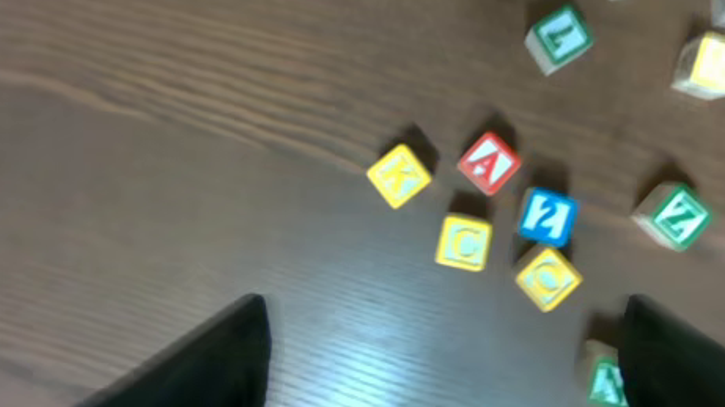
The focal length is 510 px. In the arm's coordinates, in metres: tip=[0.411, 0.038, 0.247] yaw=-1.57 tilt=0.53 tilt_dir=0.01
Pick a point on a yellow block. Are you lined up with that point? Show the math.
Yellow block: pixel (464, 239)
Where the gripper would land: (440, 219)
Error right in the picture ≈ 0.015 m
Error up in the picture ≈ -0.011 m
Picture right, in the arm's axes = (cos(yaw), sin(yaw)) = (cos(-1.57), sin(-1.57)) = (0.001, -1.000)
Picture up, in the arm's axes = (-sin(yaw), cos(yaw)) = (1.000, 0.001)
Move = error right · picture right + error up · picture up = 0.015 · (0.001, -1.000) + (-0.011) · (1.000, 0.001) = (-0.011, -0.015) m
New position = tip + move = (0.411, 0.038) + (-0.011, -0.015) = (0.400, 0.023) m
Length of the move = √((-0.011)² + (-0.015)²) = 0.019 m
Lined up (within 0.02 m)? 0.019 < 0.02, so yes
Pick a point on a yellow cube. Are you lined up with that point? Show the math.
Yellow cube: pixel (398, 175)
Where the gripper would land: (440, 219)
Error right in the picture ≈ -0.026 m
Error up in the picture ≈ 0.029 m
Picture right, in the arm's axes = (cos(yaw), sin(yaw)) = (cos(-1.57), sin(-1.57)) = (0.001, -1.000)
Picture up, in the arm's axes = (-sin(yaw), cos(yaw)) = (1.000, 0.001)
Move = error right · picture right + error up · picture up = -0.026 · (0.001, -1.000) + 0.029 · (1.000, 0.001) = (0.029, 0.026) m
New position = tip + move = (0.411, 0.038) + (0.029, 0.026) = (0.440, 0.064) m
Length of the move = √(0.029² + 0.026²) = 0.039 m
Lined up (within 0.02 m)? 0.039 ≥ 0.02, so no
